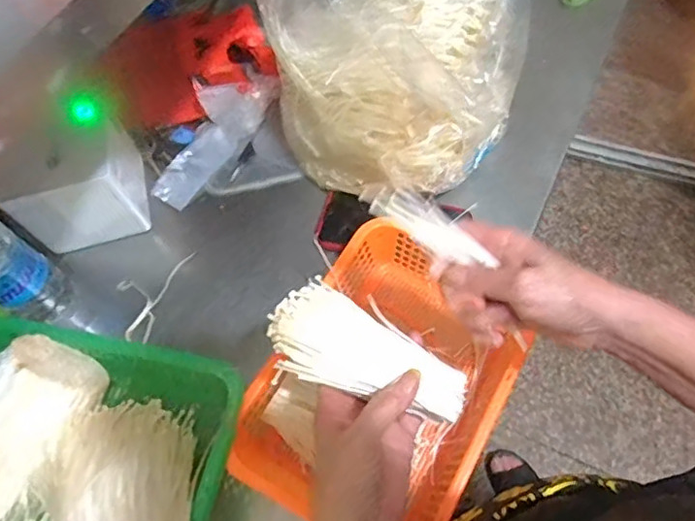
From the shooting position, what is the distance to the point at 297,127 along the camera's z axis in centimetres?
64.1

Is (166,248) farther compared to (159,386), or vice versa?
(166,248)

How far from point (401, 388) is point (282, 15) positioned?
15.53 inches

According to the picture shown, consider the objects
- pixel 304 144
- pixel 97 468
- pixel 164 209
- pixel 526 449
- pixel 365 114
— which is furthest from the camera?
pixel 526 449

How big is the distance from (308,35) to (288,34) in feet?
0.067

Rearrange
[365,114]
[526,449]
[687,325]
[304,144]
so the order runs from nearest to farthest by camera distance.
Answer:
1. [687,325]
2. [365,114]
3. [304,144]
4. [526,449]

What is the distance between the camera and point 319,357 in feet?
1.317

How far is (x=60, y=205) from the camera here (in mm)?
626

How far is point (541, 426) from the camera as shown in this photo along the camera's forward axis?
51.24 inches

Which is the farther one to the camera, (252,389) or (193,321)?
(193,321)

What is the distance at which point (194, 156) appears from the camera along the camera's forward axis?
0.719 m

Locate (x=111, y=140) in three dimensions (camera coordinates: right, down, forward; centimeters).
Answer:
(-24.1, -12.6, 63.7)

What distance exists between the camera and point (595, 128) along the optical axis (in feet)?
5.490

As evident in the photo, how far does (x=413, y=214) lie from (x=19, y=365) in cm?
34.3

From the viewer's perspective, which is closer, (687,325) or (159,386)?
(687,325)

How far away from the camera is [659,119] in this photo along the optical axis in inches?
66.95

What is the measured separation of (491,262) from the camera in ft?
1.254

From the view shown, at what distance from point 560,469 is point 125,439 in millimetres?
1034

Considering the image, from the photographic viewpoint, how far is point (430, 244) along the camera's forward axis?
0.395m

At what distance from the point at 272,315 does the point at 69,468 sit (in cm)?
22.3

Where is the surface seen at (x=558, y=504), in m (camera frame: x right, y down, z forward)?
(0.139, 0.159, 0.374)

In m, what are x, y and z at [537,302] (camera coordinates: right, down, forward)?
(0.118, 0.026, 0.349)

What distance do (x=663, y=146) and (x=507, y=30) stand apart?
1.351 meters
